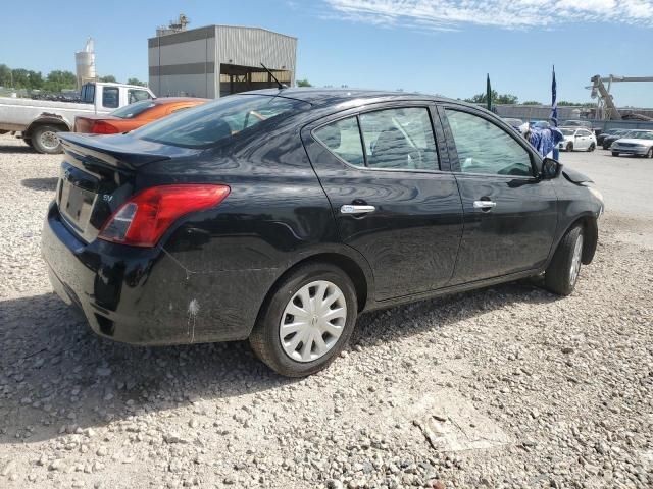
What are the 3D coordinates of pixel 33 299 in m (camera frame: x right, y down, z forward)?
(-2.18, 0.41, 4.04)

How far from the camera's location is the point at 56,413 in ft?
8.98

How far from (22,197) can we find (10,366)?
562 centimetres

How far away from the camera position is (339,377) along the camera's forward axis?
3.30 m

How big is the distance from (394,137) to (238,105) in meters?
1.04

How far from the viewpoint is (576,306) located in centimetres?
476

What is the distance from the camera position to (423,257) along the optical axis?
353cm

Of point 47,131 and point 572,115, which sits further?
point 572,115

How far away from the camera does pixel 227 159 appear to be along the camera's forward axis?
109 inches

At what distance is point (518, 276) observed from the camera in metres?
4.43

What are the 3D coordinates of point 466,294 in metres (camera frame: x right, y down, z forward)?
(1.25, 0.45, 4.83)

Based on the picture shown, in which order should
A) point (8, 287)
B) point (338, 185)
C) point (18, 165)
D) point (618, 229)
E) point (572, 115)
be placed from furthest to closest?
point (572, 115) > point (18, 165) > point (618, 229) > point (8, 287) > point (338, 185)

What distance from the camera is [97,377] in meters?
3.06

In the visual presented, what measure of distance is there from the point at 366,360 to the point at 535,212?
183cm

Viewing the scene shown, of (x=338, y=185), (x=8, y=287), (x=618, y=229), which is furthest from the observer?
(x=618, y=229)

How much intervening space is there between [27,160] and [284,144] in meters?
10.7

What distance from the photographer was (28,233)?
227 inches

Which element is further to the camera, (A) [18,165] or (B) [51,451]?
(A) [18,165]

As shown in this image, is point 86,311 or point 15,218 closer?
point 86,311

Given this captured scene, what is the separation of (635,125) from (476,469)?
52638mm

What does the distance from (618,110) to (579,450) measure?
7137 cm

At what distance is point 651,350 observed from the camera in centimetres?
392

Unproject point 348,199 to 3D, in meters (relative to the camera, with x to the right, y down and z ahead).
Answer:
(0.12, -0.26, 3.07)
